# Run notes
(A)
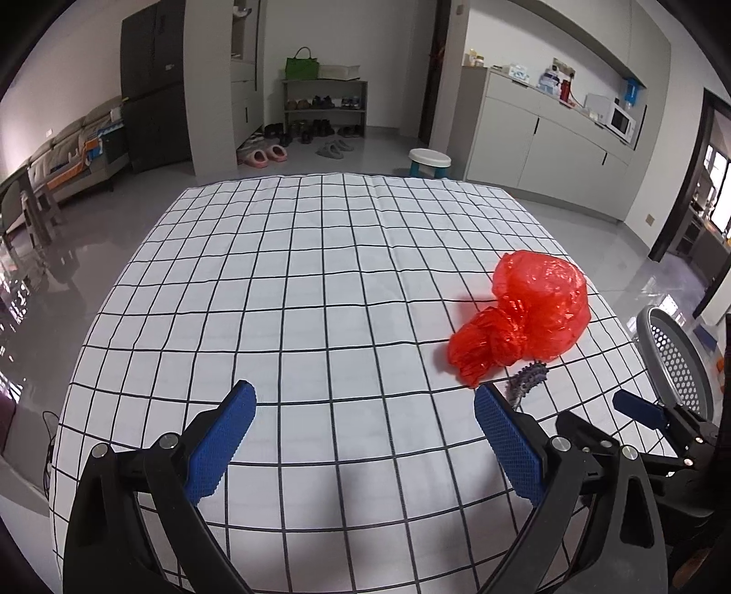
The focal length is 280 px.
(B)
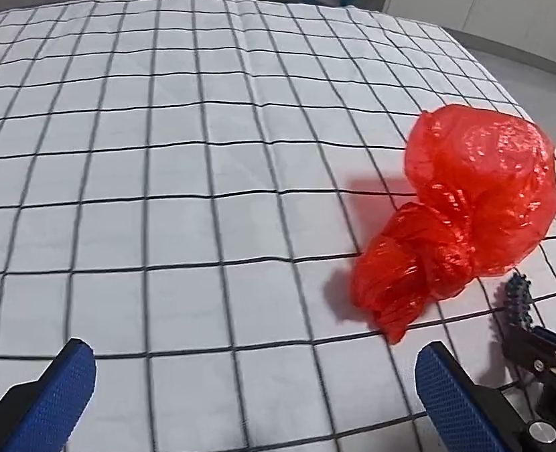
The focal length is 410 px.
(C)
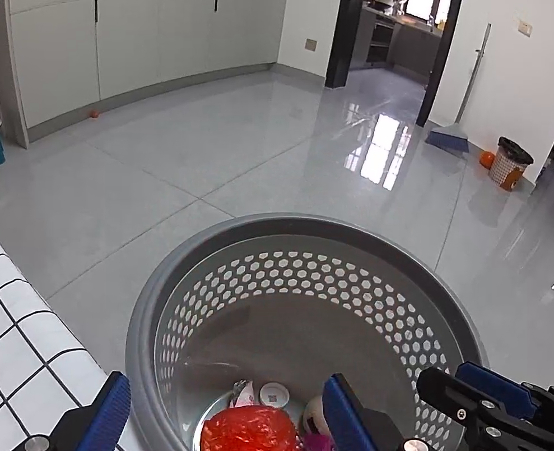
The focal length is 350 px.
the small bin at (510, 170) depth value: 1.75 meters.
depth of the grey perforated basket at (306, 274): 0.34 meters.
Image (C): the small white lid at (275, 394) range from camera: 0.42 meters.
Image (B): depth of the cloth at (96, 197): 0.22 meters.
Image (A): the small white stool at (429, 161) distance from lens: 1.41 meters.
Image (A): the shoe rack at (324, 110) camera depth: 2.11 meters.
